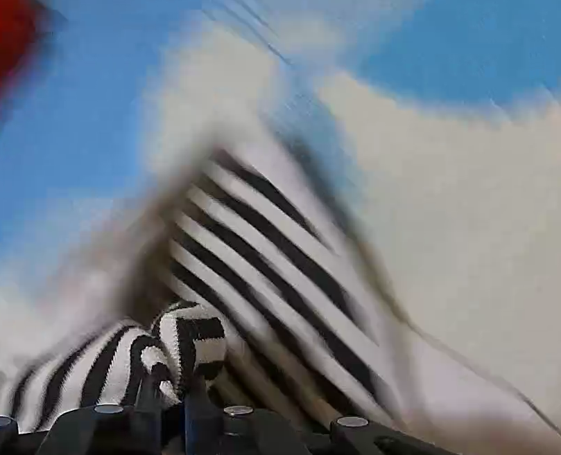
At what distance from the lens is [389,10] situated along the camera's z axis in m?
0.315

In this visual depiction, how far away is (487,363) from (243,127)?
0.716ft

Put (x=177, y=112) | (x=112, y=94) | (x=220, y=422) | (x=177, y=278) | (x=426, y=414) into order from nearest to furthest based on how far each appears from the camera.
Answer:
(x=220, y=422), (x=426, y=414), (x=177, y=278), (x=177, y=112), (x=112, y=94)

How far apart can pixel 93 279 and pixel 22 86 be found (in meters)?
0.428

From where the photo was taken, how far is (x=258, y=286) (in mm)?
276

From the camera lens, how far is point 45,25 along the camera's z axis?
2.279ft

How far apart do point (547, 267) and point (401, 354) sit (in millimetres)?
76

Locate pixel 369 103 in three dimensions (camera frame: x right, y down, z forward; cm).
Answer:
(5.3, -7.1, 29.3)

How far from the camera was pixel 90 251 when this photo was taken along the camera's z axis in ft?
1.229

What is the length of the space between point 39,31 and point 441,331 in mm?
670

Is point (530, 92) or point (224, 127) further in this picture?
point (224, 127)

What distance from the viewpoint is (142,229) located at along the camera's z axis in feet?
1.142

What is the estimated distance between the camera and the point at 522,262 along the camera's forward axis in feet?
0.688

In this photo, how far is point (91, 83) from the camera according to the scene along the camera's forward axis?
0.508m

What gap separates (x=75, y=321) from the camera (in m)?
0.354

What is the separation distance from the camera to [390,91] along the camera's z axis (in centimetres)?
28.8

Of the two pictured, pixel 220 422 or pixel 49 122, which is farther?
pixel 49 122

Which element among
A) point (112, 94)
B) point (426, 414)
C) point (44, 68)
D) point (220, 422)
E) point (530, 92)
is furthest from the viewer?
point (44, 68)

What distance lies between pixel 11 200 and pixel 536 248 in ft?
1.640

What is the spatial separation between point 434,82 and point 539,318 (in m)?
0.140

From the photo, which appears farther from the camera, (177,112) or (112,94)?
(112,94)

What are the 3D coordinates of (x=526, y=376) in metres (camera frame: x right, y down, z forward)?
(0.103, 0.057, 0.189)

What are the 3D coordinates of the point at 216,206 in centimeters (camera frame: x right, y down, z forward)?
(-3.9, -1.3, 31.9)
